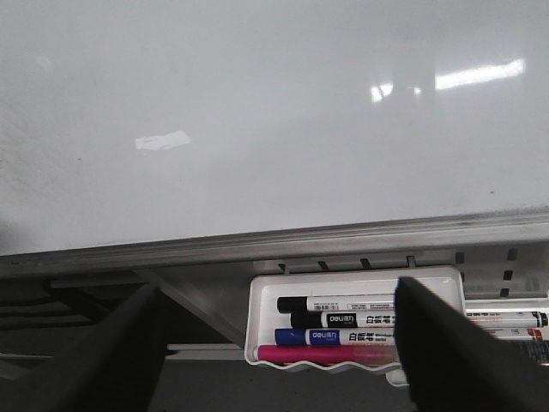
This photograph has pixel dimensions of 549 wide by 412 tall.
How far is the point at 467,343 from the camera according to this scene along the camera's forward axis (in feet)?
0.260

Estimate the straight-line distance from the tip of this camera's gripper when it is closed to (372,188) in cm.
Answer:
15.1

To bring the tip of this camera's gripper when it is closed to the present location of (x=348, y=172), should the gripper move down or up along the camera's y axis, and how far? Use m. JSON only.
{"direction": "up", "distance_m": 0.046}

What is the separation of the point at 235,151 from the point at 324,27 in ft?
0.300

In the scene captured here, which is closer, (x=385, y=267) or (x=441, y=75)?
(x=441, y=75)

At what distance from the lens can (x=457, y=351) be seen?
81 millimetres

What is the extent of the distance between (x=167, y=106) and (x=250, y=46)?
0.225 ft

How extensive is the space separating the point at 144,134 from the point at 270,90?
0.313 feet

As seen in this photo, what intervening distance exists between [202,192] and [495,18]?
0.646 ft

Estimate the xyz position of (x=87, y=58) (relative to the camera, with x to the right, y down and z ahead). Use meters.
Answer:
(-0.127, -0.092, 0.282)

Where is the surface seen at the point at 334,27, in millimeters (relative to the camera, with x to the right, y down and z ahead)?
(31, -93, 232)

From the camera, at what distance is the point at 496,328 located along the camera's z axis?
1.428 feet

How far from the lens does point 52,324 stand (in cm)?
60.9

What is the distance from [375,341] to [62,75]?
327 millimetres

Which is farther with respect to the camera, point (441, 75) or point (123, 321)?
point (441, 75)

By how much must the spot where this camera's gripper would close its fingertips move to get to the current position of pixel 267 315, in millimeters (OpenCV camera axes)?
(-12, 89, 311)

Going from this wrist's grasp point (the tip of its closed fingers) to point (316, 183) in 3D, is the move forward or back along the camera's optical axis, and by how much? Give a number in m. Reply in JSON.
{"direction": "forward", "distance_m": 0.144}

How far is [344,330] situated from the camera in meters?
0.388

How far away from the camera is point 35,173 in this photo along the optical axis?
32.4cm

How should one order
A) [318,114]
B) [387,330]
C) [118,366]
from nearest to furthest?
[118,366], [318,114], [387,330]

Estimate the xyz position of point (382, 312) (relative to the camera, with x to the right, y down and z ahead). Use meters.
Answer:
(0.095, 0.106, 0.386)

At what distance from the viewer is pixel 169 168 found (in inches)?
11.38

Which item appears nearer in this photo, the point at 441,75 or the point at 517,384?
the point at 517,384

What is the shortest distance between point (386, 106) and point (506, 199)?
0.083 metres

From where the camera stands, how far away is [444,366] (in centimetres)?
8.7

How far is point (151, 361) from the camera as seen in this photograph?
0.343 ft

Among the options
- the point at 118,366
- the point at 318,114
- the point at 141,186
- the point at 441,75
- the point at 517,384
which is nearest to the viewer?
the point at 517,384
